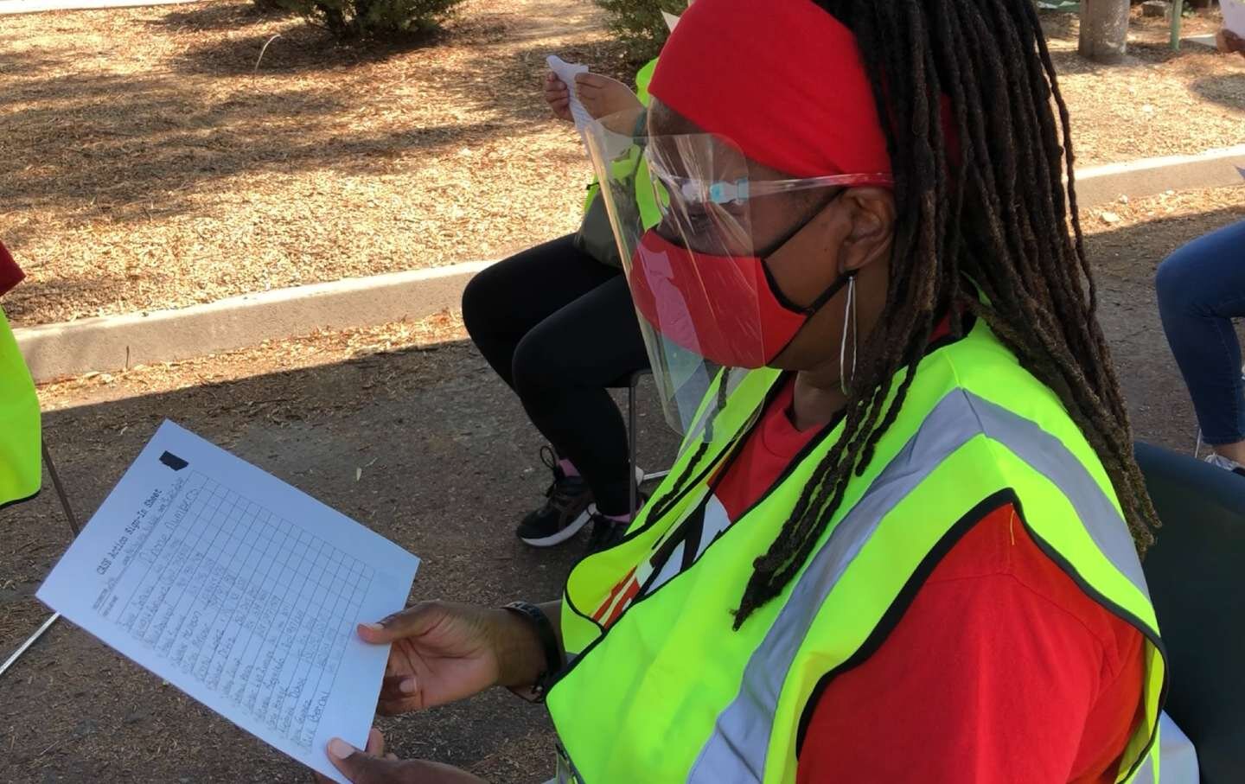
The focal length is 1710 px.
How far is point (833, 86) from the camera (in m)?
1.098
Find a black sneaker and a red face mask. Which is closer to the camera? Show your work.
Black sneaker: at (557, 508), depth ≈ 233.0 cm
Red face mask: at (716, 302), depth ≈ 120.5 cm
Compare the depths: 120.5 < 233.0
Closer to the camera: red face mask
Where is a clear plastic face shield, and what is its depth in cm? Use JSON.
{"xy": [705, 257], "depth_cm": 119.6}
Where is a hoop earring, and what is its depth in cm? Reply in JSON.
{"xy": [845, 344], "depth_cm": 117.2}
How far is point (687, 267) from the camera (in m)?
1.215
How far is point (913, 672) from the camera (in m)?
0.987
